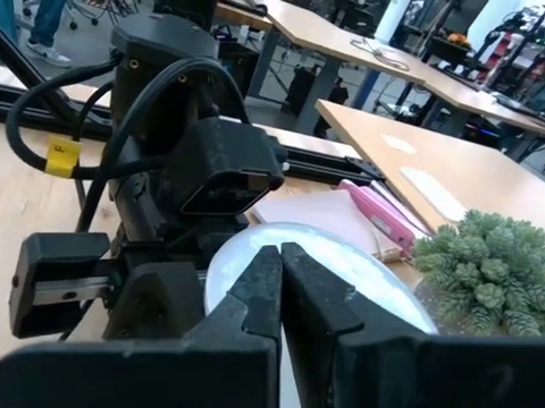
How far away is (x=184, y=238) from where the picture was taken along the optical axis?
0.193 metres

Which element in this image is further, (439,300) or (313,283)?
(439,300)

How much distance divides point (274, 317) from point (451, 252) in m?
0.341

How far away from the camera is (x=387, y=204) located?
550mm

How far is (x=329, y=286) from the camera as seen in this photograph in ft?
0.257

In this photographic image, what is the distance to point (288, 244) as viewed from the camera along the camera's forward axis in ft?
0.349

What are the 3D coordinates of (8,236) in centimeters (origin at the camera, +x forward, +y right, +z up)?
(30.2, -23.2, -2.8)

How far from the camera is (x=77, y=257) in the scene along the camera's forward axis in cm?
16.0

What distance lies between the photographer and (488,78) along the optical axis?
302.2 centimetres

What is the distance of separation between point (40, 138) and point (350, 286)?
0.467 meters

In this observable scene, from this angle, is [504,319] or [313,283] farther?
[504,319]

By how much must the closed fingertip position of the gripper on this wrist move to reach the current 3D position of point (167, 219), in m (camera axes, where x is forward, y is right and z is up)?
(0.082, -0.056, 0.011)

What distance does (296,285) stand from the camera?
0.081 meters

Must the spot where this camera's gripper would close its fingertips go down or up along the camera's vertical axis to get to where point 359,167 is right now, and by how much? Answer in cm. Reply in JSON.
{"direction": "up", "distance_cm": 8.2}

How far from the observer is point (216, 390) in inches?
1.38

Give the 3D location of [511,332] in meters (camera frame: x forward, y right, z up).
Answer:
(0.334, 0.204, -0.111)

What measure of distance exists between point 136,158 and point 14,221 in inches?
7.93

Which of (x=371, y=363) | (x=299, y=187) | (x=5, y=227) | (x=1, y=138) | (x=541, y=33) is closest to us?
(x=371, y=363)

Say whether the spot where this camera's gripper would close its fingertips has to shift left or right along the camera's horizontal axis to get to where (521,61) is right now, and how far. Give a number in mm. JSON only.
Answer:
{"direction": "right", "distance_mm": 1865}

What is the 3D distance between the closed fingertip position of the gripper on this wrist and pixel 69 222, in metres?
0.304

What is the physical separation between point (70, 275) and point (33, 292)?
0.055 ft

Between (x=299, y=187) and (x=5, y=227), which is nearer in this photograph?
(x=5, y=227)

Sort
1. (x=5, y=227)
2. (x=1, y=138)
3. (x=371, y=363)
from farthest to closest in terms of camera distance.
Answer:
(x=1, y=138) > (x=5, y=227) > (x=371, y=363)

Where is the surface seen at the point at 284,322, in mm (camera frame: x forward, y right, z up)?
(93, 3, -30)

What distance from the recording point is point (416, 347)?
0.038 meters

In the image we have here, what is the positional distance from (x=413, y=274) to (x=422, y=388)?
1.610 feet

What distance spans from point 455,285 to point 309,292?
0.328m
